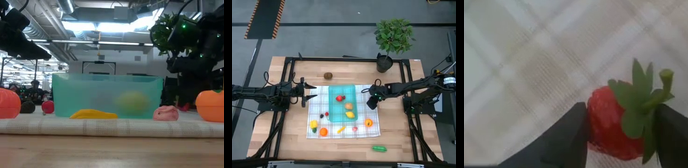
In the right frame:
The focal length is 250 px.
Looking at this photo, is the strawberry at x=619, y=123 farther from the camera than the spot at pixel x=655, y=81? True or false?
False
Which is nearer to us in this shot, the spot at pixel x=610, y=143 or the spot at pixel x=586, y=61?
The spot at pixel x=610, y=143
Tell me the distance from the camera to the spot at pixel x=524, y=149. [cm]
Roughly 6.7 centimeters
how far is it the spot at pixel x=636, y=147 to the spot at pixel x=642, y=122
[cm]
Roughly 1.0 centimeters
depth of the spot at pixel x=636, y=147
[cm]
Roughly 9.6 centimeters
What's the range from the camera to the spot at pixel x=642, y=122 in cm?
Roughly 9.7 centimeters
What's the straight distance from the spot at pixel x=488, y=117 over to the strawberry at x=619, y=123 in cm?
Roughly 8.1 centimeters
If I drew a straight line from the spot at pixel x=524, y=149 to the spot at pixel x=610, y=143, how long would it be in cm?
Roughly 4.1 centimeters
